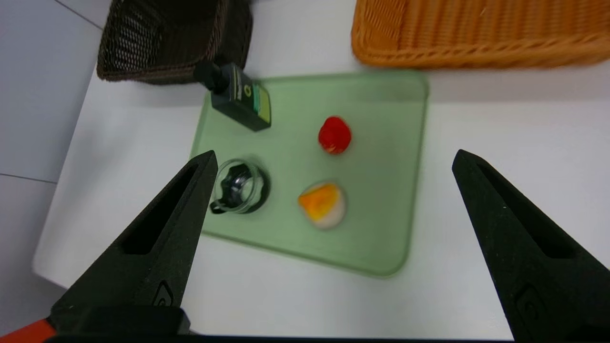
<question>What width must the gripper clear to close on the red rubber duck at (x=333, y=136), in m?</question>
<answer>About 0.043 meters.</answer>
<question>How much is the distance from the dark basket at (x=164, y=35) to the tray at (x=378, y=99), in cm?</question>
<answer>About 50.8 centimeters.</answer>
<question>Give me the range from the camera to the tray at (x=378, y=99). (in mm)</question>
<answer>About 430 millimeters.</answer>
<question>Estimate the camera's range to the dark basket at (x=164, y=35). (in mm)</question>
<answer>About 662 millimeters.</answer>
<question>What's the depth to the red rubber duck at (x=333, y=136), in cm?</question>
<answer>About 40.6 centimeters.</answer>
